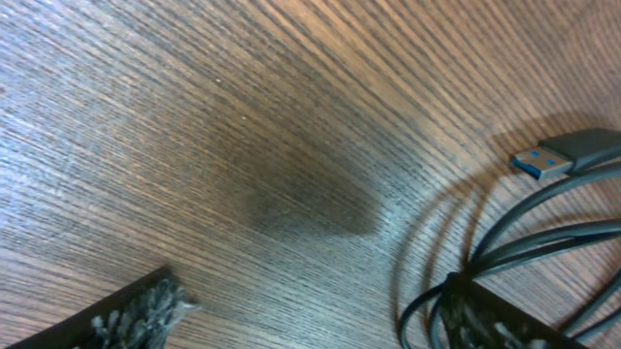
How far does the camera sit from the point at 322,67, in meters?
Seen from the camera, the point at 322,67 lies at a depth of 0.087 m.
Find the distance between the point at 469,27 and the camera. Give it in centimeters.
The z-distance from the camera to the point at 469,27 is 9.4 cm.
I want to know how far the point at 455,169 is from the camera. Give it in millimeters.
The point at 455,169 lies at roughly 111 mm from the camera.
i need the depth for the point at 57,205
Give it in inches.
Relative to the camera, the point at 57,205 sits at a depth of 3.2 in.
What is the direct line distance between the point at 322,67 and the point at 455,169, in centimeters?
The direct distance between the point at 322,67 and the point at 455,169 works out to 6.0 cm.
